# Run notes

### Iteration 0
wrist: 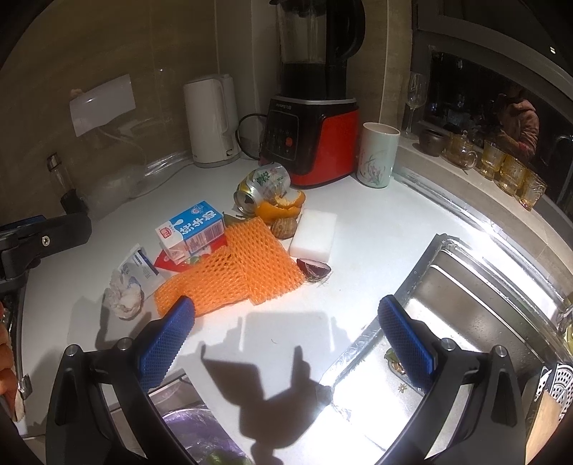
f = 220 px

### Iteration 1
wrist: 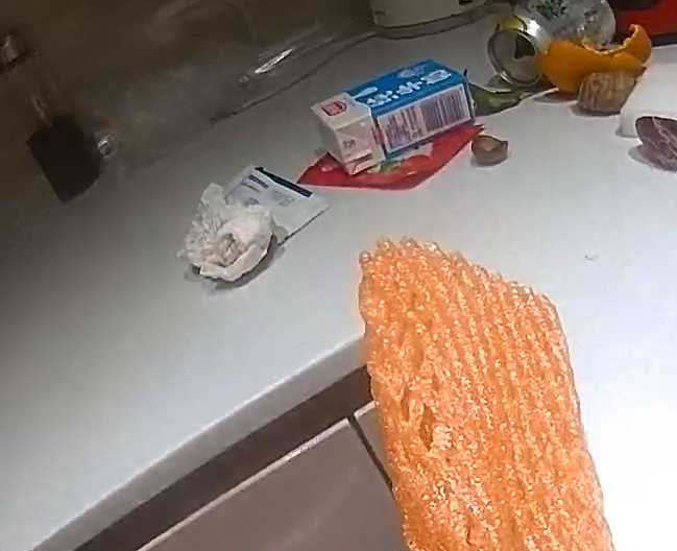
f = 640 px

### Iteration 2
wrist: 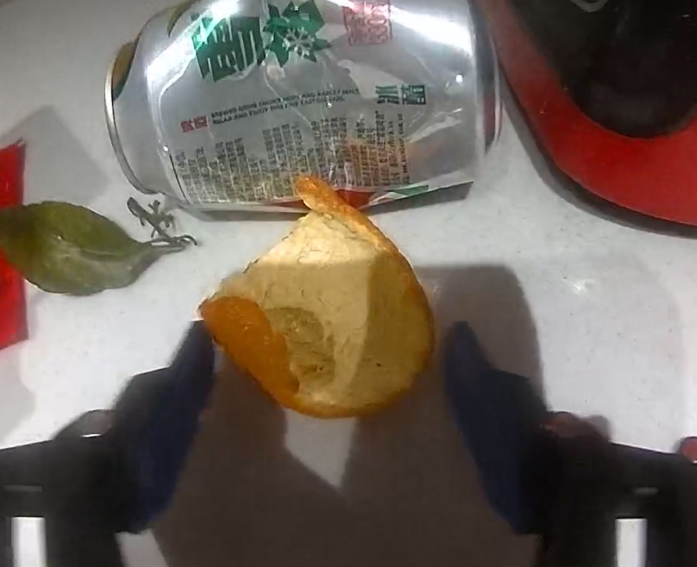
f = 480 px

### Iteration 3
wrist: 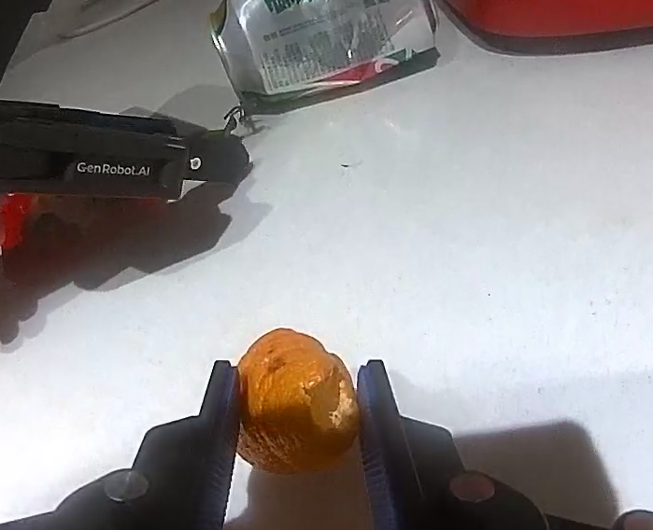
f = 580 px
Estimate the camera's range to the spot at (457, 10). 0.307m.
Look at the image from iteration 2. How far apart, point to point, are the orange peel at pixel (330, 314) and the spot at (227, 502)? 0.057m.
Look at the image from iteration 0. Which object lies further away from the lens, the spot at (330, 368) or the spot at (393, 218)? The spot at (393, 218).
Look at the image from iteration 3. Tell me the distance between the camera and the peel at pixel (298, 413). 0.113m.
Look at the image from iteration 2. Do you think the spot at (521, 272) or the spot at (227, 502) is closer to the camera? The spot at (227, 502).
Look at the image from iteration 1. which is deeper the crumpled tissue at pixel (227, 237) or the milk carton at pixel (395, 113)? The milk carton.
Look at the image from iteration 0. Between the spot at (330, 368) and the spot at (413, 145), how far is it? 0.544m.
